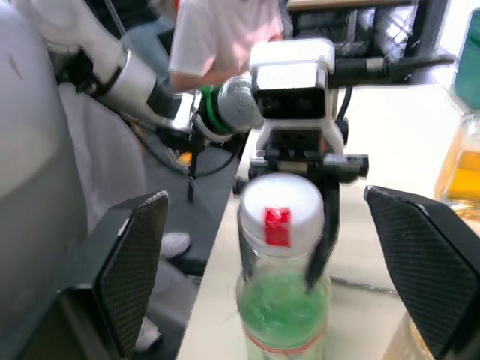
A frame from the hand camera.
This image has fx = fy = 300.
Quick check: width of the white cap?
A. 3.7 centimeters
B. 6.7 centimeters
A
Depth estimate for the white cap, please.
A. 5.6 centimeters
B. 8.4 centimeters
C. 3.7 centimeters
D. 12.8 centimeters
D
